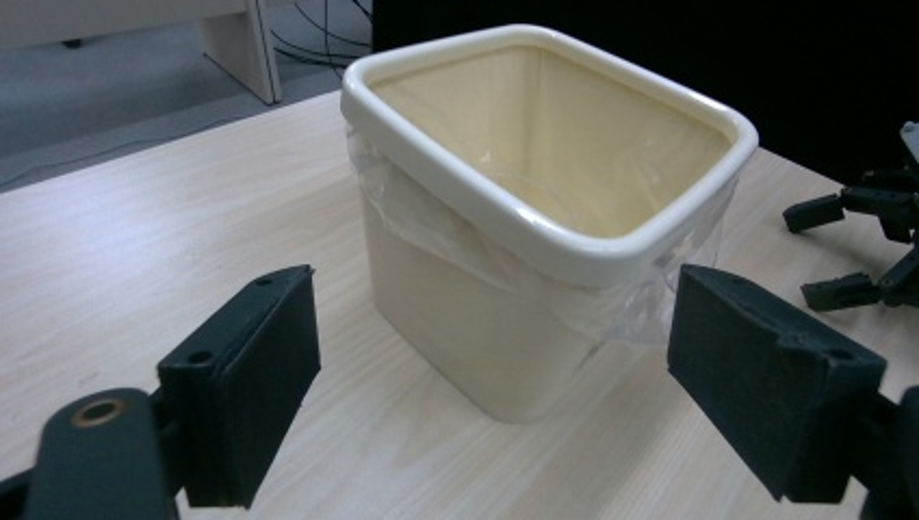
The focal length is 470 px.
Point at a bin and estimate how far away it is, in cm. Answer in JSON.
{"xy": [547, 163], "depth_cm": 33.4}
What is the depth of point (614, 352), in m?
0.308
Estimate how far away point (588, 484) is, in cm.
24.7
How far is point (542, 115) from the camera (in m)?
0.317
